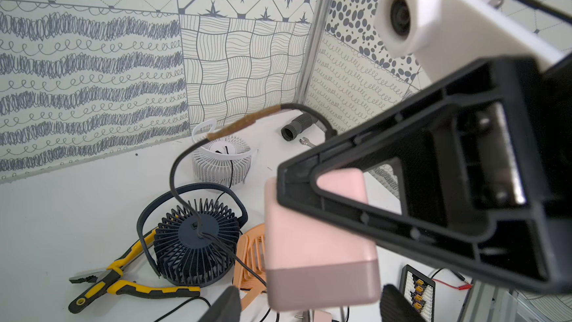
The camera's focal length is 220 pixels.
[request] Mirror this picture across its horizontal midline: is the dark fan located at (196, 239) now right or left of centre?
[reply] Left.
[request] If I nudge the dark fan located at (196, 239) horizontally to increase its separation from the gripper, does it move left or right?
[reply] Left.
